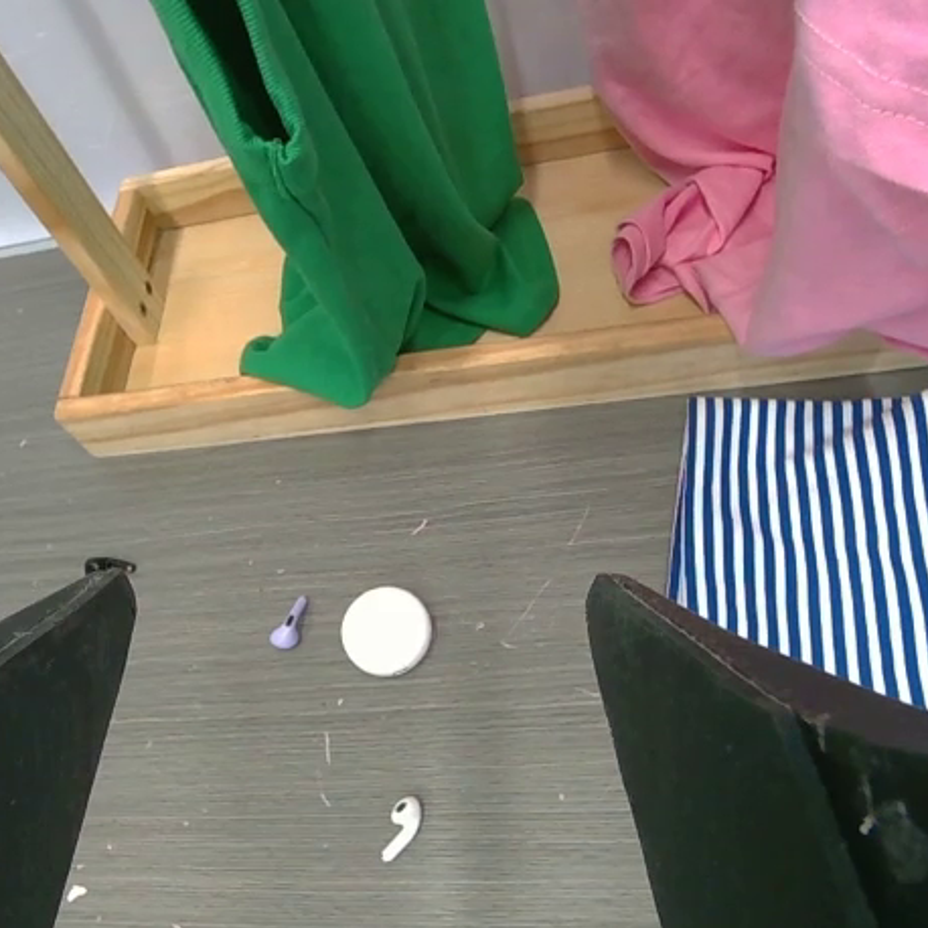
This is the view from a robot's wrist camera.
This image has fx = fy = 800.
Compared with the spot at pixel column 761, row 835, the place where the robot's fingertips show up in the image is higher.
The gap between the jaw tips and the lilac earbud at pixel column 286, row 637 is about 30.9 centimeters.
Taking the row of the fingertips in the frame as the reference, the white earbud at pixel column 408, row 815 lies below it.
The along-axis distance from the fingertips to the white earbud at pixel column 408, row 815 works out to 4.8 centimeters.
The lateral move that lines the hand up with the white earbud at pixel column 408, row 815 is 2.2 centimeters to the right.
